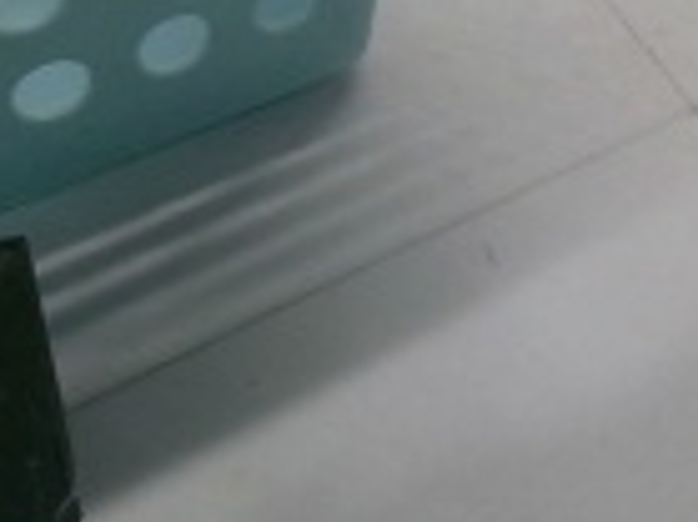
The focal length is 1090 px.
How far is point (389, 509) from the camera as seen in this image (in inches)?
5.16

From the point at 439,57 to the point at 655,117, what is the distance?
0.03m

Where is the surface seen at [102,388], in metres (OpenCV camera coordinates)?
(-0.029, 0.016, 0.138)

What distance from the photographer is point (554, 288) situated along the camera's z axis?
0.483ft

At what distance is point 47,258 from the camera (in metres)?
0.15

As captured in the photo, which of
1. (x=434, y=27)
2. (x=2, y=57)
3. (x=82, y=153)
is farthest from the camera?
(x=434, y=27)

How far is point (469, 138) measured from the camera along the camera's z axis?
159mm

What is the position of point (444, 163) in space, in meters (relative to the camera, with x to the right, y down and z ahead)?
(0.014, -0.014, 0.157)

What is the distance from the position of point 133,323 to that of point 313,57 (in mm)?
44

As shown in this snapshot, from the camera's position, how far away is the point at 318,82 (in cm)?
16.2

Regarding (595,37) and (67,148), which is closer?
(67,148)

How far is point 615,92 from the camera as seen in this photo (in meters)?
0.16

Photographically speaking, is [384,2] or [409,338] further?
[384,2]

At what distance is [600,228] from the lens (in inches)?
5.99

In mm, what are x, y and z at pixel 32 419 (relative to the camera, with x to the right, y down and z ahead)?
(-22, 12, 82)

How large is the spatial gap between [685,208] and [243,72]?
0.210ft

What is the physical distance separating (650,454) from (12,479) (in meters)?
0.08

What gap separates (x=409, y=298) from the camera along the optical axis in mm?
146

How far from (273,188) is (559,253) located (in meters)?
0.04

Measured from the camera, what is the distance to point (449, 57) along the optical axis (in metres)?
0.17

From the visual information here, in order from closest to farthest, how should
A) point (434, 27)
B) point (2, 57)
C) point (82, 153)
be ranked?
point (2, 57) → point (82, 153) → point (434, 27)

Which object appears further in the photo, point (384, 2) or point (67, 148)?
point (384, 2)
